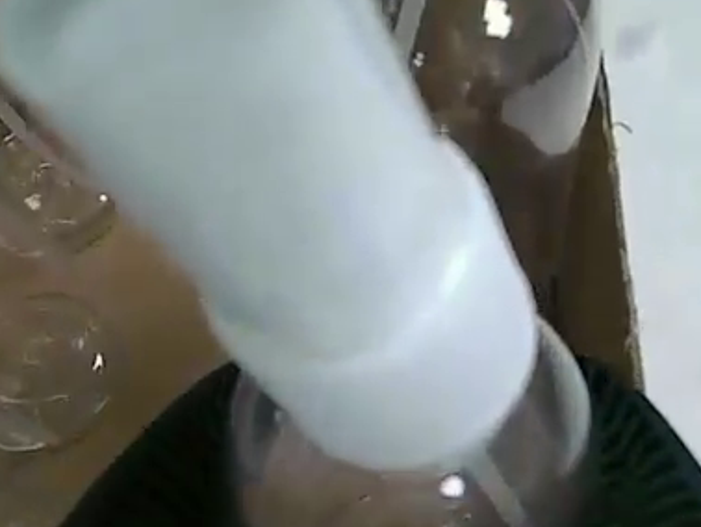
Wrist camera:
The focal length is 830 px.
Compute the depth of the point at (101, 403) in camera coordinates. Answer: Roughly 191 millimeters.
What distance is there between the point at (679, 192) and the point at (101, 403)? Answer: That's roughly 150 millimeters.
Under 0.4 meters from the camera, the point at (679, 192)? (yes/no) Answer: yes
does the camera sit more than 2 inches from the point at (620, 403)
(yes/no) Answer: yes
